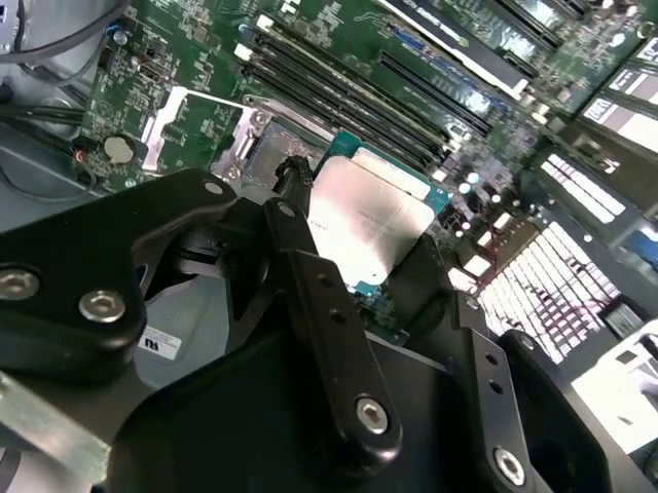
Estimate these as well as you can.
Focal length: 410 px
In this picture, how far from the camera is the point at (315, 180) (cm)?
13.8 cm
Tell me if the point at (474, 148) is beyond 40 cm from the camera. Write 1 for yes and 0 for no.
0
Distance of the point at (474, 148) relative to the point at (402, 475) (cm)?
25.9 cm
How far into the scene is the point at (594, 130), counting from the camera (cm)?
24.6 cm
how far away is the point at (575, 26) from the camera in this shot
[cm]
24.3 cm
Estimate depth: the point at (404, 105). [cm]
27.0 cm
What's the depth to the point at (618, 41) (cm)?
24.6 cm
